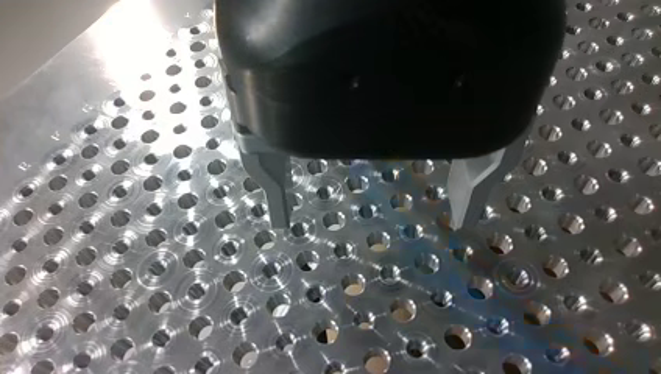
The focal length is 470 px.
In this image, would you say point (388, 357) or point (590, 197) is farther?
point (590, 197)

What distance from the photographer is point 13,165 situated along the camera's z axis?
8.74 inches

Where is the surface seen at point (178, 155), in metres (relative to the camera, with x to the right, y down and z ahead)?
(-0.072, -0.021, 0.218)

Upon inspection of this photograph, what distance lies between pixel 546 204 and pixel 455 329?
6.3 cm

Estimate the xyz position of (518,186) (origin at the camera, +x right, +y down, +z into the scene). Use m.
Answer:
(0.073, -0.006, 0.191)

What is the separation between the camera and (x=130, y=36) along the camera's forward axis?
266 mm

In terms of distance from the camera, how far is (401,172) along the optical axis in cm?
19.9

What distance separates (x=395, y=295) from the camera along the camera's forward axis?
171 millimetres

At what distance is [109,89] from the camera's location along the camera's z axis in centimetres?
24.4

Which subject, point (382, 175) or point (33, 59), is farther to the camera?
point (33, 59)

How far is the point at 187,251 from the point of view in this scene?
0.189m

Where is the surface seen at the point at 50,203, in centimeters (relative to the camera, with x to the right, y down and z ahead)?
(-12.5, 0.1, 20.8)

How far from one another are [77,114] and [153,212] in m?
0.079

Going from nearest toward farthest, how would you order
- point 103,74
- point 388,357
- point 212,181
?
point 388,357, point 212,181, point 103,74

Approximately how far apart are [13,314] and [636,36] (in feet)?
0.986

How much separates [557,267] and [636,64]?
4.55 inches

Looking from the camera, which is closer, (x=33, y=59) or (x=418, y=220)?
(x=418, y=220)

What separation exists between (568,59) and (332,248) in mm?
146

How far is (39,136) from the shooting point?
23.1 cm

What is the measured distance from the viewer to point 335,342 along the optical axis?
164 mm

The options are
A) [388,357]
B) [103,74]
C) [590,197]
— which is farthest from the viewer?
[103,74]

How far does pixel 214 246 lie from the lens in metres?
0.189

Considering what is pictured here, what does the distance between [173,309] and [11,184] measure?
0.352 feet
